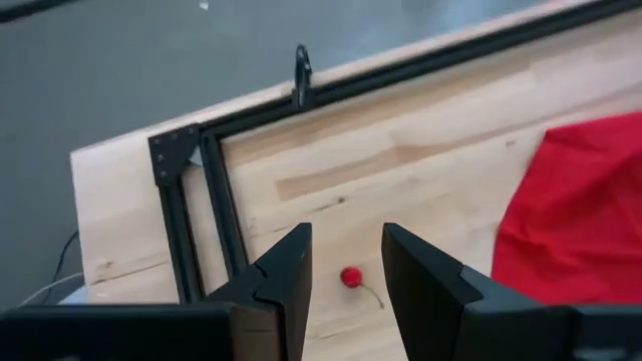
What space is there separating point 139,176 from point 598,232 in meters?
0.504

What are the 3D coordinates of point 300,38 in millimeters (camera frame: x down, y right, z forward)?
(-631, -99, 1412)

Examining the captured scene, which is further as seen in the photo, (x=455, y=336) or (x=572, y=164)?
(x=572, y=164)

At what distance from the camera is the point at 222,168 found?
371 mm

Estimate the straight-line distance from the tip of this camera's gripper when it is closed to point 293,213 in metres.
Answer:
0.259

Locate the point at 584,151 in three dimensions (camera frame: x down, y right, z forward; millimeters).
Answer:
(-32, 270, 332)

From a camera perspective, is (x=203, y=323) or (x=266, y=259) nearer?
(x=203, y=323)

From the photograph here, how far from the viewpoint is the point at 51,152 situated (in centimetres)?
142.3

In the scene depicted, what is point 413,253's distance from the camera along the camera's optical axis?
0.082 meters

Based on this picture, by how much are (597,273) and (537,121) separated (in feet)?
0.548

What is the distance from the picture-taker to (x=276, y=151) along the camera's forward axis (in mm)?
382

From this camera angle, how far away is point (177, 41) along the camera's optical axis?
4.832 feet

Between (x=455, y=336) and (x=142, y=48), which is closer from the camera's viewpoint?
(x=455, y=336)

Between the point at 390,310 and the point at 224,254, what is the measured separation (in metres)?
0.185

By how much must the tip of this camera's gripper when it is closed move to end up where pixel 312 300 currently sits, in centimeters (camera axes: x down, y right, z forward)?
(10.5, -2.1, 23.4)

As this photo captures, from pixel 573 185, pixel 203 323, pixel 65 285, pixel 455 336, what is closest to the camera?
pixel 203 323

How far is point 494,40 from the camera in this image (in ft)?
1.238

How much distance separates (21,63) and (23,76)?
7.4 centimetres

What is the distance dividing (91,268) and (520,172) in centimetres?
49.5

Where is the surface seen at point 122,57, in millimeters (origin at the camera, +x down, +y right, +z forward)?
(-580, -924, 1486)

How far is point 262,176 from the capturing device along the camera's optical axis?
37.7 centimetres

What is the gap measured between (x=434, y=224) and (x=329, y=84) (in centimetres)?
19.6

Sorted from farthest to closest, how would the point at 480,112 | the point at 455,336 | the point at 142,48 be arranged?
1. the point at 142,48
2. the point at 480,112
3. the point at 455,336

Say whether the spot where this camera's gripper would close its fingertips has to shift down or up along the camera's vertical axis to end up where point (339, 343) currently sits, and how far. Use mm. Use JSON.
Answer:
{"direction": "down", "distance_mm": 145}

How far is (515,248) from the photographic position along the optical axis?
0.332 meters

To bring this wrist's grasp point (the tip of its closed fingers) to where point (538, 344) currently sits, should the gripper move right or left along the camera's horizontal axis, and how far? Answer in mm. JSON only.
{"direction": "right", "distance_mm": 17}

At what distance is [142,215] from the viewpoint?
37.6 cm
